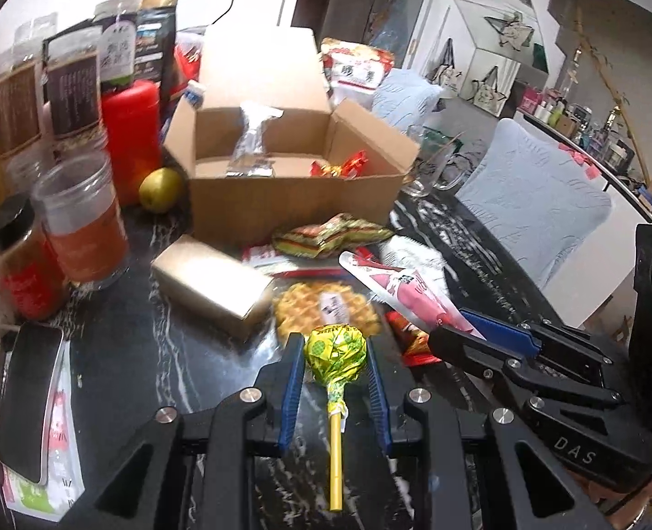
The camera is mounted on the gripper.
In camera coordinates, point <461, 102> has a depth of 77.4 in.
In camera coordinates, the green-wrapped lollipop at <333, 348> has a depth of 4.2 in.
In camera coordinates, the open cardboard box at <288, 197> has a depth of 10.3 in.
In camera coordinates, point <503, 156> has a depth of 26.7 in.
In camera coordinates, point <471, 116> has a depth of 77.1 in.
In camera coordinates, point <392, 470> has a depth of 6.3 in.
